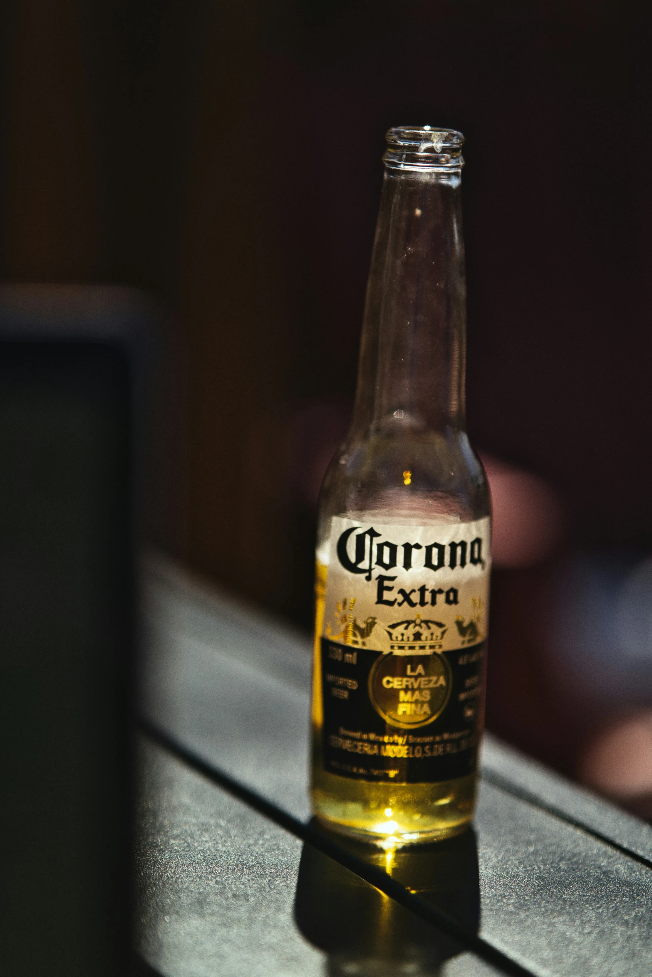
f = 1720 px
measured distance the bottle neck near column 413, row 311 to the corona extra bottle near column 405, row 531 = 80 mm
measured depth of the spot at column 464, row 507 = 587 mm
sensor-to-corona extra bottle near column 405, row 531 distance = 567 mm
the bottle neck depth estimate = 593 mm
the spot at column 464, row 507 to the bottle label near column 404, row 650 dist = 57 mm
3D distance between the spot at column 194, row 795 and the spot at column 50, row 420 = 230 mm
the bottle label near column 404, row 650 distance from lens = 562 mm
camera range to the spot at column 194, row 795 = 605 mm
